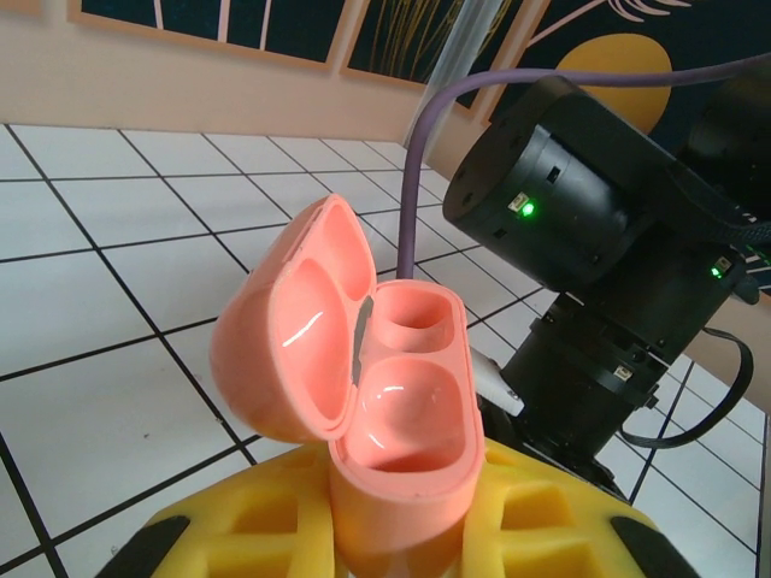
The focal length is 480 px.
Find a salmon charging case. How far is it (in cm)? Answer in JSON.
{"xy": [330, 355], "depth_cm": 7.2}
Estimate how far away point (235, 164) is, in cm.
56.4
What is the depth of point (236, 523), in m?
0.066
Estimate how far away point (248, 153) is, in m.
0.601
